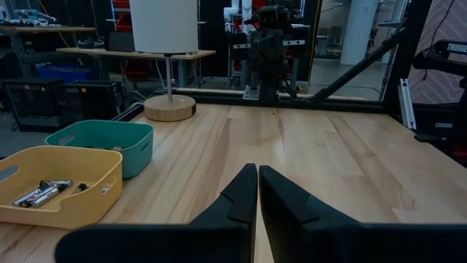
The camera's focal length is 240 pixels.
Distance of the teal plastic tray at pixel [125, 137] from the lens? Answer in cm.

about 44.6 cm

Which way should I jog the tool to line it up with the teal plastic tray at pixel [125, 137], left or right?

left

If the gripper were to line up with the yellow tray at pixel [90, 166], would it shift left or right?

left

how far forward must the claw go to be level with the yellow tray at pixel [90, 166]
Answer in cm.

about 21.9 cm

